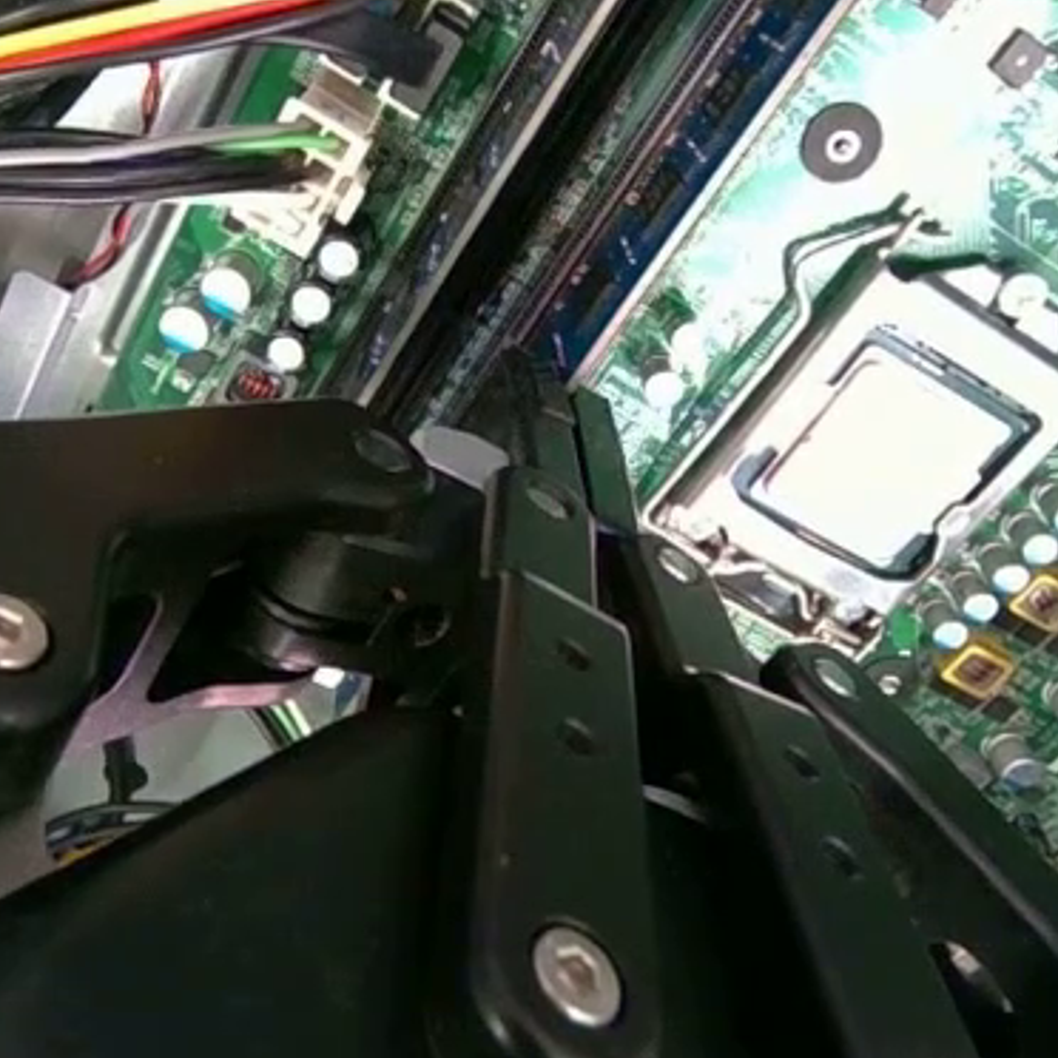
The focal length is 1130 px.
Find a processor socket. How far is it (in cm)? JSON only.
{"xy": [914, 405], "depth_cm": 18.4}
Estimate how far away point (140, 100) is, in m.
0.175
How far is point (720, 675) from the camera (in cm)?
10.6
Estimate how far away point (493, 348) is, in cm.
18.3
